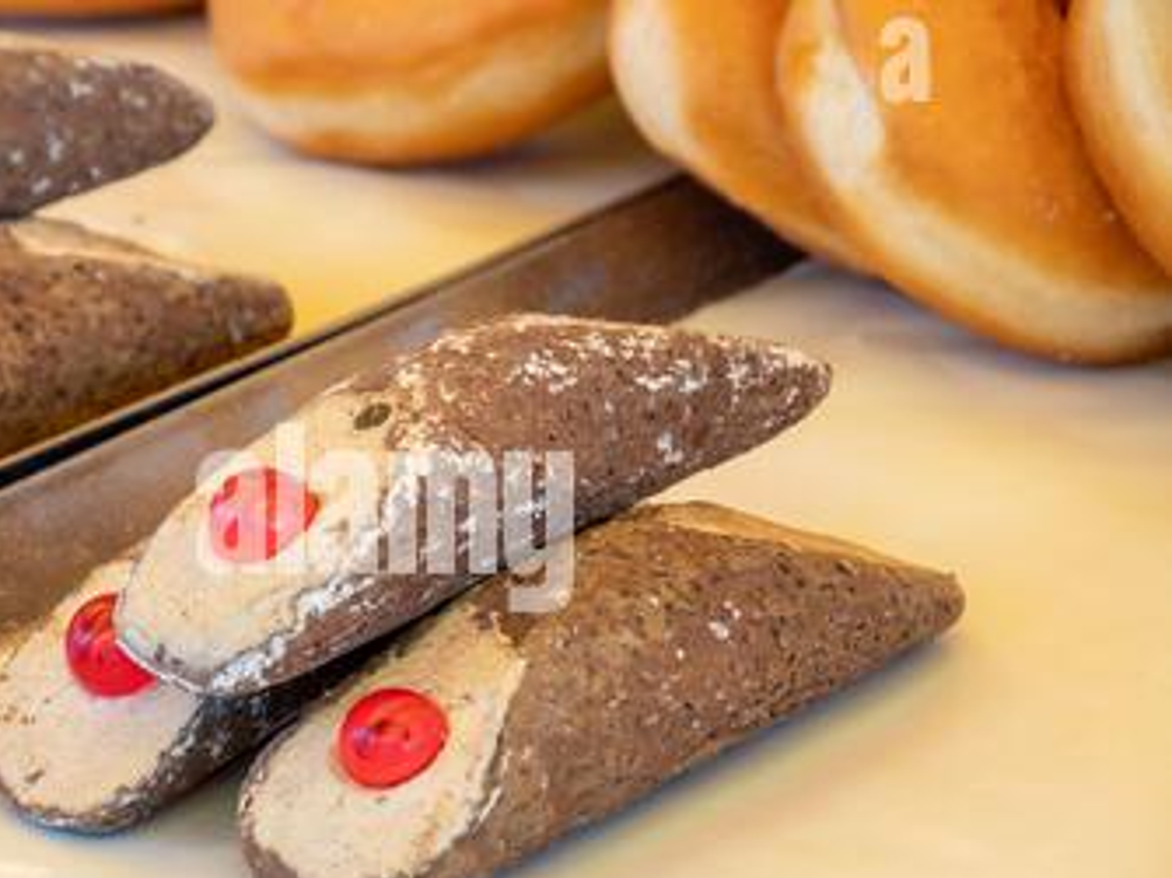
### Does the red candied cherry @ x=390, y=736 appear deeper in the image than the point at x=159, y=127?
Nope

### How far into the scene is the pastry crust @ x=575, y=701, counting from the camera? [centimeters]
70.0

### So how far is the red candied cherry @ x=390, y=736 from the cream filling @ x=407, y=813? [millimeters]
14

